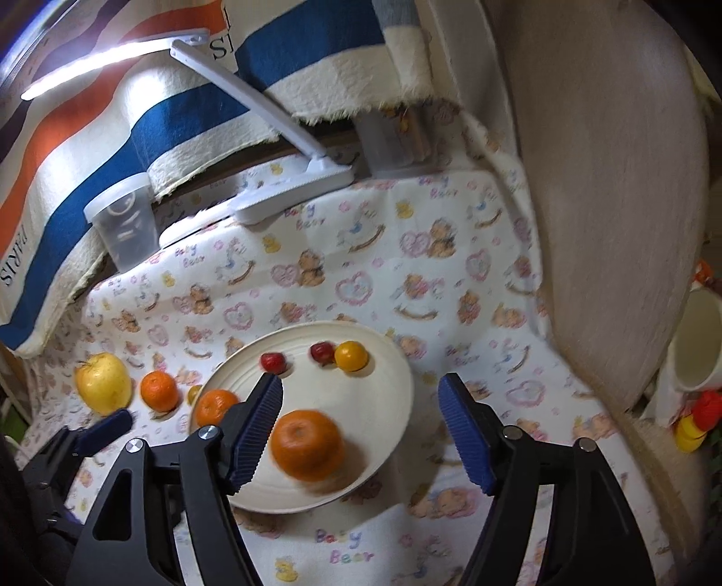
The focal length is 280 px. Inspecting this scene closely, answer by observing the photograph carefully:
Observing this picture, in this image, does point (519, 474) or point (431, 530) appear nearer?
point (519, 474)

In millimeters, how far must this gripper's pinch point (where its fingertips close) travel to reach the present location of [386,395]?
94

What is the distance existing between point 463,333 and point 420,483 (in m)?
0.15

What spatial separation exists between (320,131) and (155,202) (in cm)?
24.6

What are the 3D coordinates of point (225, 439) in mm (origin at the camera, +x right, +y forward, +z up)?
(-42, 72, -42)

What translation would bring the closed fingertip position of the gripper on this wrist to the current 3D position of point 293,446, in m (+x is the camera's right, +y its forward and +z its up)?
(-0.041, 0.018, -0.049)

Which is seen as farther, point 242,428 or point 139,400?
point 139,400

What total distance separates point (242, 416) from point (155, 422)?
263 mm

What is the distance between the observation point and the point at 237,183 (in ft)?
1.07

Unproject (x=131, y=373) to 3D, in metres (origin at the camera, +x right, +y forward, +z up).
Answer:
(-0.346, 0.301, -0.104)

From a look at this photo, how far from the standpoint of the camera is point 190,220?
0.940 feet

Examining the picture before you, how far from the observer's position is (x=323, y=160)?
0.27 metres

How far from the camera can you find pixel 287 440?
15.3cm

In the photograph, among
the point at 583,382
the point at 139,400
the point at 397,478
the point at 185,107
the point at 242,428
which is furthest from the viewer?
the point at 139,400

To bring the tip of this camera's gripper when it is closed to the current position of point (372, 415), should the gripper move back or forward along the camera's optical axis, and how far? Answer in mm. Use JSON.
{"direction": "forward", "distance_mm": 73}

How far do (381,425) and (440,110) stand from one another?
0.32m

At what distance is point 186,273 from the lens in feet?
0.85

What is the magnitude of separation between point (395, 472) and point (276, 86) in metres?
0.33

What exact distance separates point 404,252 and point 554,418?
0.20 metres

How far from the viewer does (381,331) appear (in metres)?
0.28

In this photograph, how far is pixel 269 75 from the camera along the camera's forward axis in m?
0.18

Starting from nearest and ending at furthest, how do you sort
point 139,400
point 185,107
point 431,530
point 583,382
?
point 431,530 → point 583,382 → point 185,107 → point 139,400

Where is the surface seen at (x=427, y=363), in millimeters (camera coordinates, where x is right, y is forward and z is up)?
(64, 260, -58)

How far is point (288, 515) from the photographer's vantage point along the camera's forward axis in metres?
0.14

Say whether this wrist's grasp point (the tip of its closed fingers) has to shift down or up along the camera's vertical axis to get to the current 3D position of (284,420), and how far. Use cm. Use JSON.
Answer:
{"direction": "down", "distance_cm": 4.0}

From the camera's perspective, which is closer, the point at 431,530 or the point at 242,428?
the point at 242,428

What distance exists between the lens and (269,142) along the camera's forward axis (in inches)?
12.45
